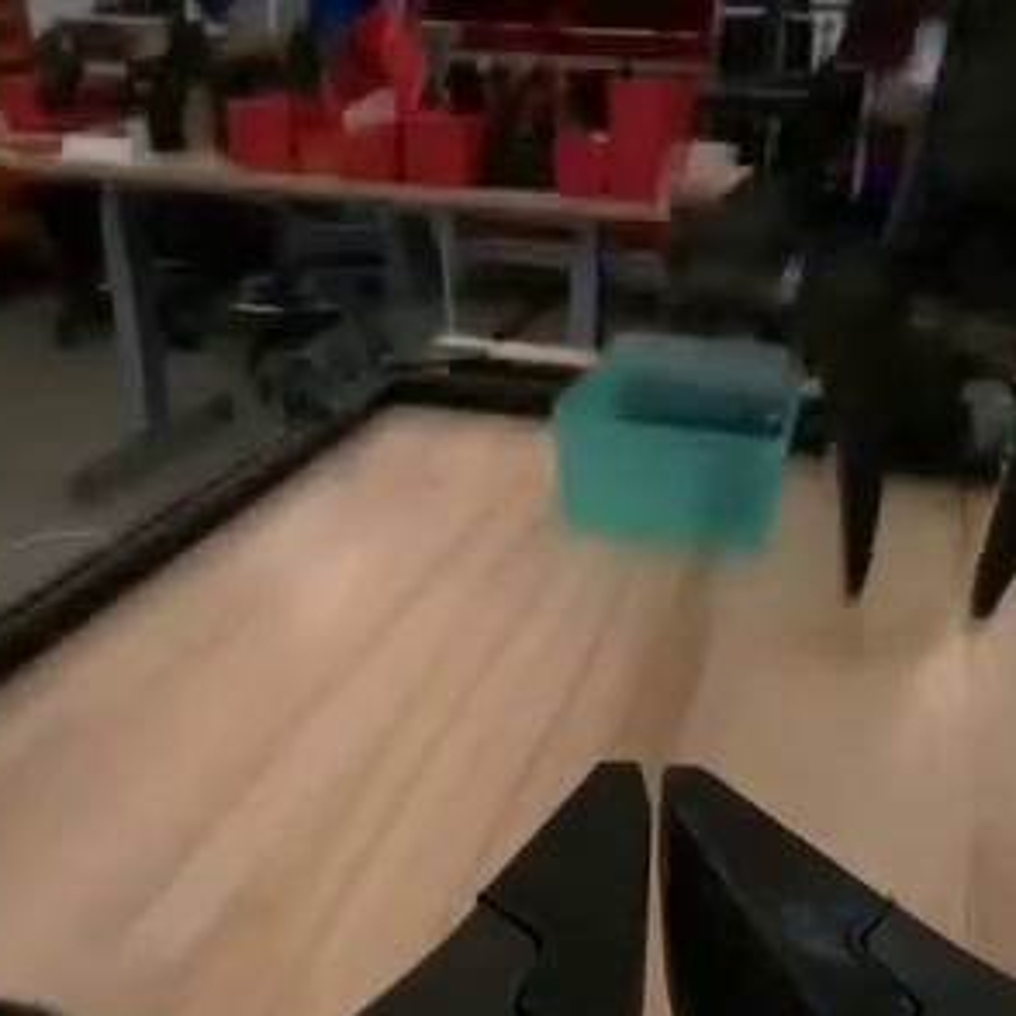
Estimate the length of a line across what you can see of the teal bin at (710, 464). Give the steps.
Real size: about 12.3 cm
Edges: (554, 420), (786, 455)
Size in pixels = sqrt((786 - 554)^2 + (455 - 420)^2) = 235 px
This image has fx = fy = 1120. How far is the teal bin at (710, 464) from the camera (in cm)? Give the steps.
Depth = focal length * real size / size in pixels = 1120 * 12.3 / 235 = 58.6 cm
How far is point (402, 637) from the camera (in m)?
0.51
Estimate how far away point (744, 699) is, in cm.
47.7
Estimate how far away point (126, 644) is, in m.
0.50
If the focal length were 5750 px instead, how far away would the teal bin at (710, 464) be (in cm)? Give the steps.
Depth = focal length * real size / size in pixels = 5750 * 12.3 / 235 = 301.0 cm
